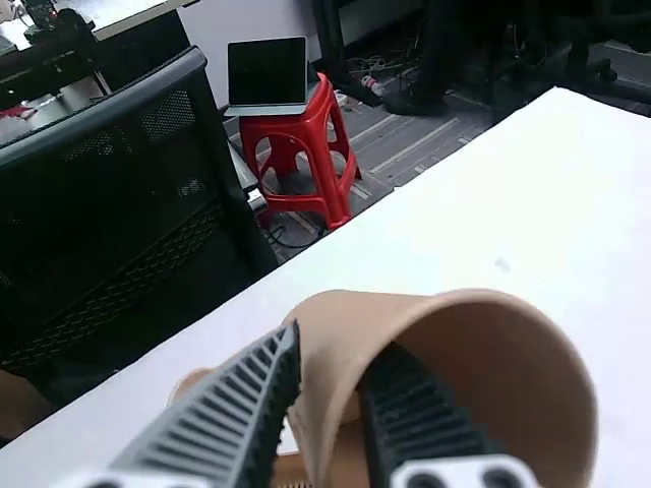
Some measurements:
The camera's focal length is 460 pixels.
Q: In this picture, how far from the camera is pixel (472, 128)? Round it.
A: Looks like 188 centimeters.
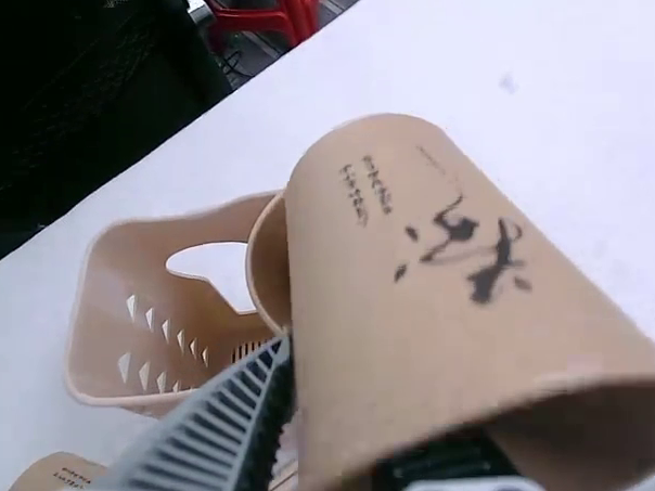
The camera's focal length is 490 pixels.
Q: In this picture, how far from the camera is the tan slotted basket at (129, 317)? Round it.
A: Looks like 23 centimeters.
